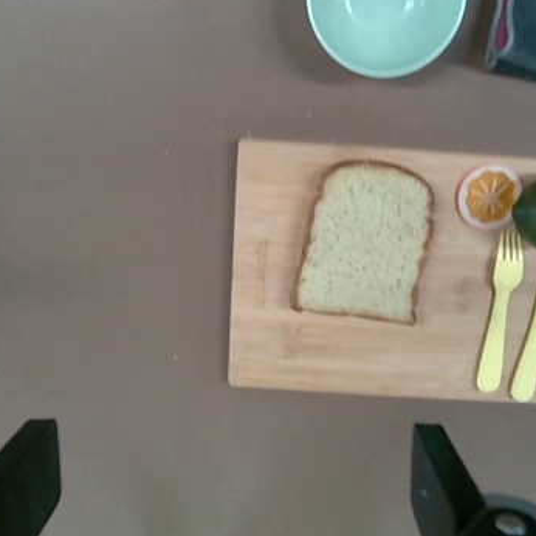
The wooden cutting board at (278, 340) lies ahead of the gripper tips, along the gripper axis, by sixteen inches.
The wooden cutting board at (278, 340) lies to the gripper's right.
